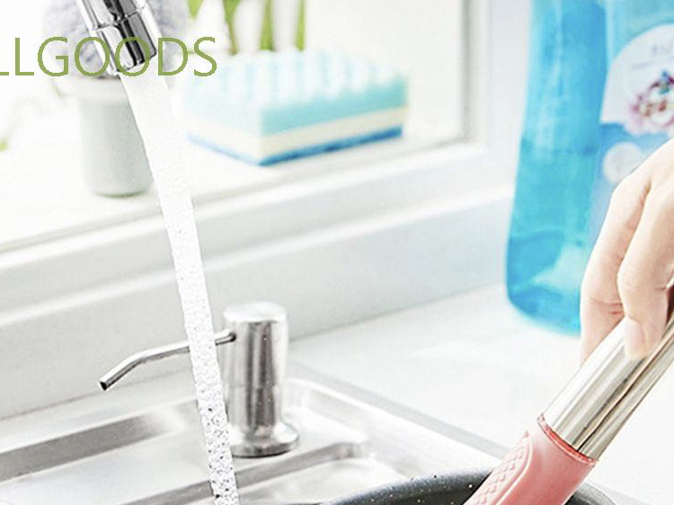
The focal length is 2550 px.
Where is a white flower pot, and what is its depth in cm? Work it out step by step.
Position in the image: (108, 137)
Edges: (88, 77), (128, 196)
Size in pixels = √((128 - 88)² + (196 - 77)²) = 126 px
Real size ≈ 5.9 cm
Depth = focal length × real size / size in pixels = 2550 × 5.9 / 126 = 119.4 cm
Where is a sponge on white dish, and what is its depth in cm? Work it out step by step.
Position in the image: (295, 103)
Edges: (187, 110), (406, 96)
Size in pixels = √((406 - 187)² + (110 - 96)²) = 219 px
Real size ≈ 11.1 cm
Depth = focal length × real size / size in pixels = 2550 × 11.1 / 219 = 129.2 cm
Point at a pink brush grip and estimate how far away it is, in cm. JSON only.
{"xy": [521, 492], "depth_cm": 89.3}
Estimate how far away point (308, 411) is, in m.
1.152
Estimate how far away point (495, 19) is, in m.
1.295
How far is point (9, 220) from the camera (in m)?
1.198
